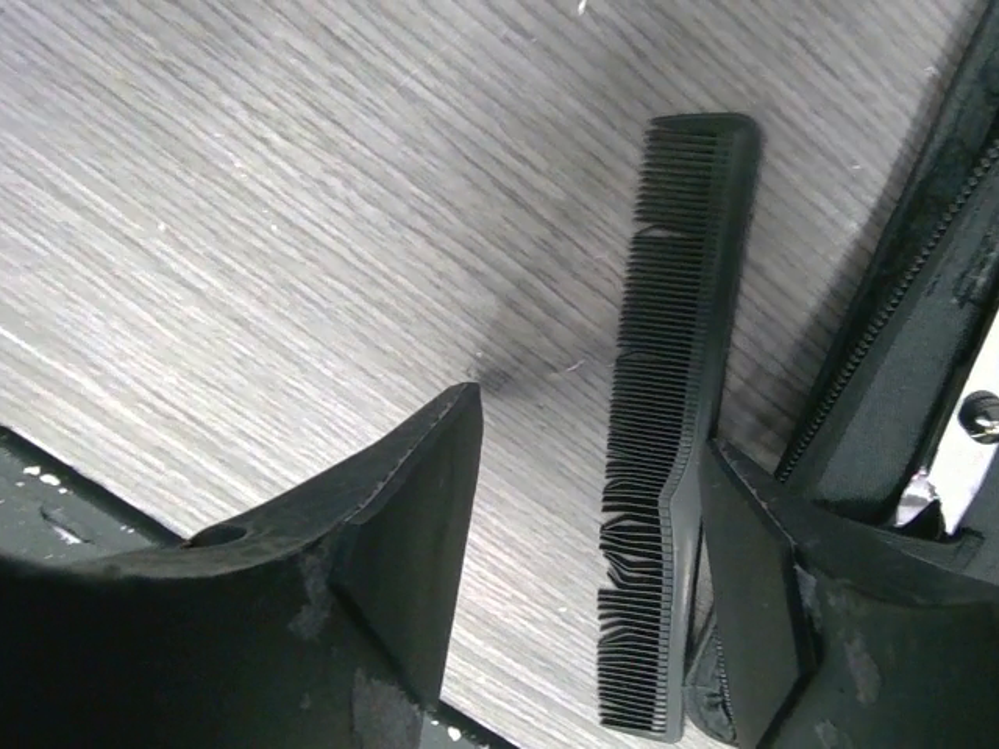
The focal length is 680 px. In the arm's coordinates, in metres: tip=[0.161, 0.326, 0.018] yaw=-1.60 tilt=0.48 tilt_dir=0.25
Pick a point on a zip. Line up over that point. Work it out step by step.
Zip: at (834, 394)
Where the gripper would land: (588, 435)
Offset right in the picture ≈ 0.051 m
Offset up in the picture ≈ 0.019 m
Picture right, in the arm's axes = (cos(yaw), sin(yaw)) = (cos(-1.60), sin(-1.60)) = (-0.029, -1.000)
Picture up, in the arm's axes = (-sin(yaw), cos(yaw)) = (1.000, -0.029)
Move = offset right · picture right + offset up · picture up = 0.051 · (-0.029, -1.000) + 0.019 · (1.000, -0.029) = (0.018, -0.052) m
Goal = tip + move = (0.161, 0.326) + (0.018, -0.052) = (0.179, 0.274) m
Distance to move = √(0.018² + (-0.052)²) = 0.055 m
Lined up before the move (within 0.02 m)? 0.055 ≥ 0.02, so no
